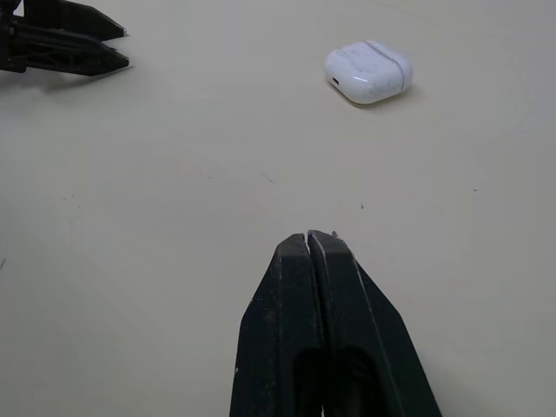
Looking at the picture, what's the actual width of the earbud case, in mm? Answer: roughly 50 millimetres
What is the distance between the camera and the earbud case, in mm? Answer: roughly 211 millimetres
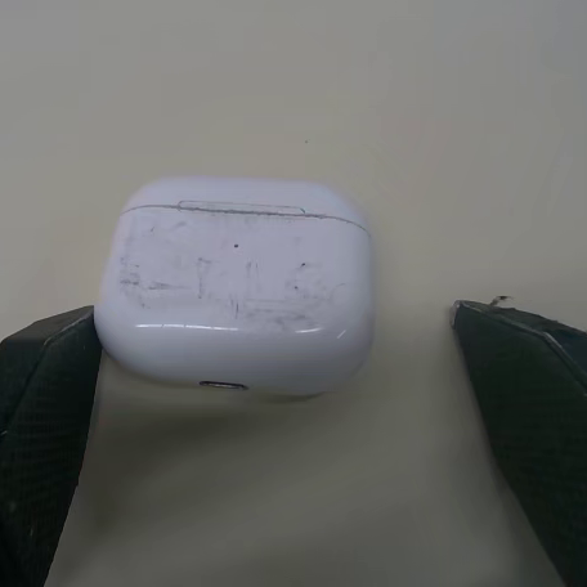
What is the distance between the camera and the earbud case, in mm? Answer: roughly 87 millimetres
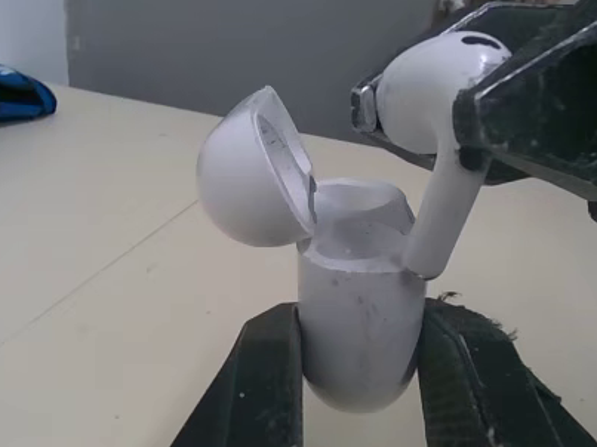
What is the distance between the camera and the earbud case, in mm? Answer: roughly 81 millimetres
